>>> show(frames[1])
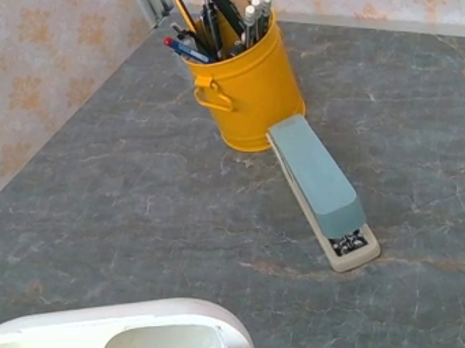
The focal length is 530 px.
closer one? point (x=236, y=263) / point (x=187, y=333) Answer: Point (x=187, y=333)
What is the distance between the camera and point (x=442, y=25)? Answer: Roughly 23.2 in
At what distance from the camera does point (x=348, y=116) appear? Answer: Roughly 20.8 in
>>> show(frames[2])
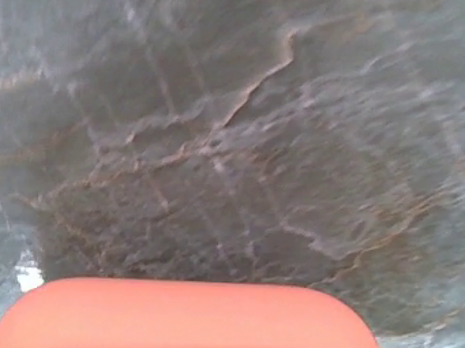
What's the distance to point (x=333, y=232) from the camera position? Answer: Roughly 3.9 in
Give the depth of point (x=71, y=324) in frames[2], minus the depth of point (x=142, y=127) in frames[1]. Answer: -22.2 in
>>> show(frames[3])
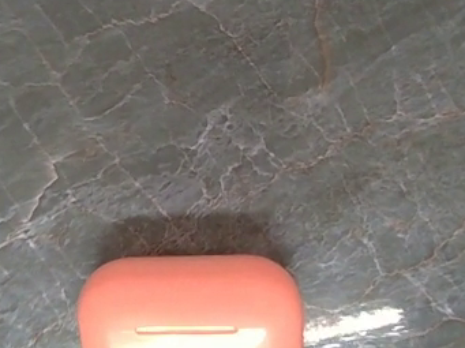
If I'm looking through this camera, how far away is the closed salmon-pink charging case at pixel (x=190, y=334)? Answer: Roughly 5.2 in
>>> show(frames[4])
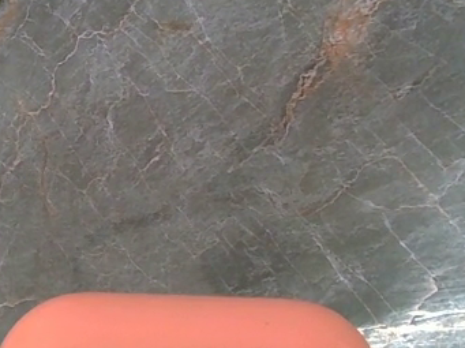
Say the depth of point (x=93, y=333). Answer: Roughly 2.7 in
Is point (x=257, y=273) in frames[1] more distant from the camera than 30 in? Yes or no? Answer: No
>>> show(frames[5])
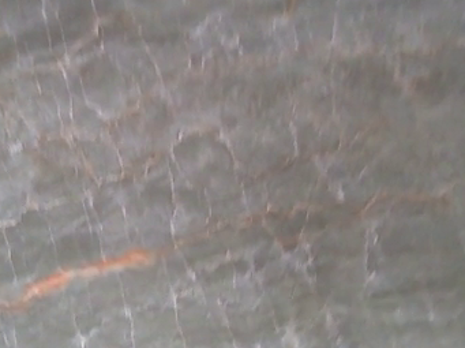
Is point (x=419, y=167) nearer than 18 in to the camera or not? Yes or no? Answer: Yes
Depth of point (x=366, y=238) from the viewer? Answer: Roughly 7.7 in
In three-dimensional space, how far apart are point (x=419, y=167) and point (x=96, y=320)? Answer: Roughly 5.2 in
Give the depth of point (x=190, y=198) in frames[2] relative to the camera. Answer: Roughly 3.8 in
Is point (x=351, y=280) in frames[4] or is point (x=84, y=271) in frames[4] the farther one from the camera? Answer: Point (x=84, y=271) in frames[4]
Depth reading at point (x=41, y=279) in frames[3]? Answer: Roughly 6.0 in
